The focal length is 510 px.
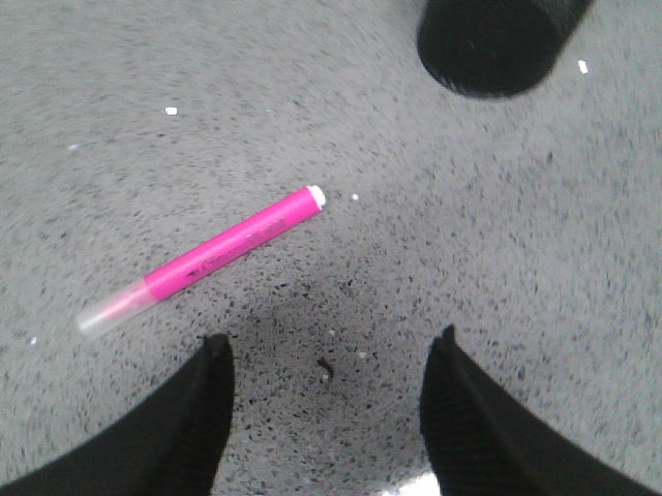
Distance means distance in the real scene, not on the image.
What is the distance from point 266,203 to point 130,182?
7.5 centimetres

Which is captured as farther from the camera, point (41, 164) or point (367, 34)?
point (367, 34)

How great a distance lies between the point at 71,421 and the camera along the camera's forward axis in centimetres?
24.0

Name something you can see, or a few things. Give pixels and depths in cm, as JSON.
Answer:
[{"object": "bin", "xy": [494, 39], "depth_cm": 25.3}, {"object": "pen", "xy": [222, 251], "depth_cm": 25.2}]

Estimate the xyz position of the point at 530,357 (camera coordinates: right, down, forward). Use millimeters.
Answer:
(94, 62, 244)

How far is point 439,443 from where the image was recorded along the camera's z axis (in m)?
0.102

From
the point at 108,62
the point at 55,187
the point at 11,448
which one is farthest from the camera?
the point at 108,62

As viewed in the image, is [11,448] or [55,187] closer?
[11,448]

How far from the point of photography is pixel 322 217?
271mm

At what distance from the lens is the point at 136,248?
0.877 ft

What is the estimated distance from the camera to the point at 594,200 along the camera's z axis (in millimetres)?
270

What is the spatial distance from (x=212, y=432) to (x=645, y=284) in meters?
0.240

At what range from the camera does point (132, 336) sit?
0.252 metres

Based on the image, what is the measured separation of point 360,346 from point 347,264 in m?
0.042

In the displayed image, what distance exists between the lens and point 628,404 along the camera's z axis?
236 millimetres

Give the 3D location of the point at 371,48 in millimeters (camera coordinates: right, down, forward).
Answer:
(24, -107, 306)

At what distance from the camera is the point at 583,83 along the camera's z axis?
0.294 metres

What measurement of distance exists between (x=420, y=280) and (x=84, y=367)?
16.9 centimetres
